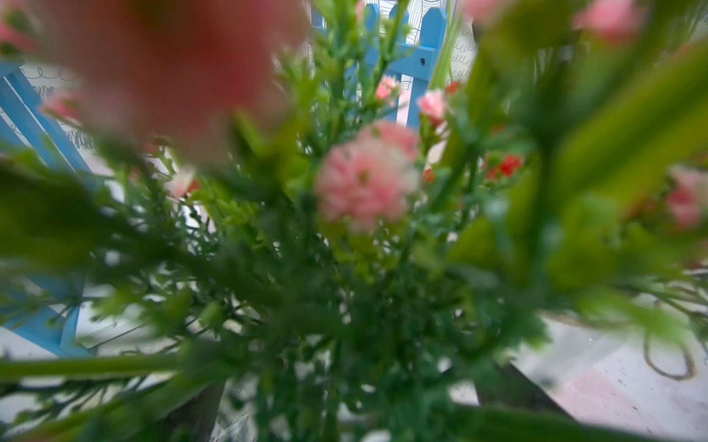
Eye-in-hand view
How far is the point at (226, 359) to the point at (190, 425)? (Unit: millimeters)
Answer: 22 mm.
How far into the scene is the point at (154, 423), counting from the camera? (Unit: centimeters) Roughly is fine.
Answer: 6 cm.
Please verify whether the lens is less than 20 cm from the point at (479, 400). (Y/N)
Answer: Y.
